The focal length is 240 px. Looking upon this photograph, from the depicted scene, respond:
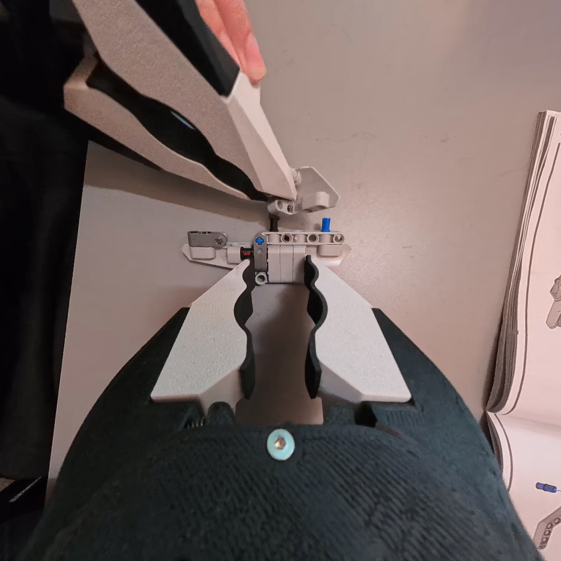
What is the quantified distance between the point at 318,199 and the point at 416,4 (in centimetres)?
16.3

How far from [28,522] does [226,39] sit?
0.286 metres

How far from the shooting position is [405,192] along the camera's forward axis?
0.511 feet

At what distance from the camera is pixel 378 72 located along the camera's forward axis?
15.7cm

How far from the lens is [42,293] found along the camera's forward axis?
162 millimetres

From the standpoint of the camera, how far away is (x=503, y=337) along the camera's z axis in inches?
5.87

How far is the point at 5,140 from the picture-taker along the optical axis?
160 mm

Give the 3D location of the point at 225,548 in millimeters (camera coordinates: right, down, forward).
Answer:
(-9, 43, 37)

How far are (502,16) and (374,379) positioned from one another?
0.822ft

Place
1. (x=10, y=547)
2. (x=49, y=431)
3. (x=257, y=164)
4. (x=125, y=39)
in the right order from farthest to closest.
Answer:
(x=49, y=431), (x=10, y=547), (x=257, y=164), (x=125, y=39)

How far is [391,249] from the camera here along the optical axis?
0.156 m

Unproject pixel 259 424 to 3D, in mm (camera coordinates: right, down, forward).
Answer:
(-14, 95, 156)

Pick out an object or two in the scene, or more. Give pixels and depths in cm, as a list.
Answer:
- upright blue pin [325,224]: 14.3 cm
- open instruction booklet [531,273]: 14.8 cm
- grey Lego assembly [285,264]: 14.5 cm

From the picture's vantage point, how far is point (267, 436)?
51 mm

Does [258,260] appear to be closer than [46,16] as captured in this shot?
No

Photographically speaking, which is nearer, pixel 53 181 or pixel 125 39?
pixel 125 39

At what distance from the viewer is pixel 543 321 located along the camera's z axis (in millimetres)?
144

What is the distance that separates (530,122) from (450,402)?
202 mm
